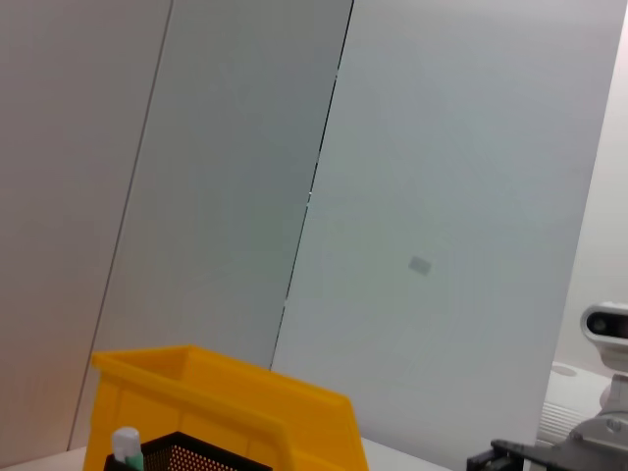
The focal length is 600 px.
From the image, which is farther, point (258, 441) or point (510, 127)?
point (510, 127)

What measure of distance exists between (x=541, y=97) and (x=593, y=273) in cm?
199.9

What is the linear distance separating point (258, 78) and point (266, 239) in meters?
0.228

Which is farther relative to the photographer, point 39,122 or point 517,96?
point 517,96

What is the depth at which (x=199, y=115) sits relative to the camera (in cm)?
67.2

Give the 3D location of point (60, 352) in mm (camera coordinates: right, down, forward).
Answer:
(-228, 105, 556)

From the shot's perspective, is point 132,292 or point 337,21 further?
point 337,21

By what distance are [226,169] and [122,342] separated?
24.2 cm

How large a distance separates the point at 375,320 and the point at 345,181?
8.71 inches

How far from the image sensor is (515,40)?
86.5 cm

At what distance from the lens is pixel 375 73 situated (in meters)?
0.934

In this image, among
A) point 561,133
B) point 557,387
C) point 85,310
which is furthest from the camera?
point 557,387

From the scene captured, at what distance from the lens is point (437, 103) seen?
35.31 inches

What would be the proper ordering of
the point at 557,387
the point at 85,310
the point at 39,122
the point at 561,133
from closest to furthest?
the point at 39,122 < the point at 85,310 < the point at 561,133 < the point at 557,387

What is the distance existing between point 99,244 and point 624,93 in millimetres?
2606

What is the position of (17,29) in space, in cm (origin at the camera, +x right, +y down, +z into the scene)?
(-22.0, -15.9, 45.7)

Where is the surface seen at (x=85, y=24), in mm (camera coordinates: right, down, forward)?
(-188, -183, 513)

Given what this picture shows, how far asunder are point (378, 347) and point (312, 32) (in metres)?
0.473

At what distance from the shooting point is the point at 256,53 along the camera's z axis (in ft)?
2.458

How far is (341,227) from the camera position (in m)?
0.934

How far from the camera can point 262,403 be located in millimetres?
570

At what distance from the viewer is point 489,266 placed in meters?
0.854

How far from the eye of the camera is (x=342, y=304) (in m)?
0.924
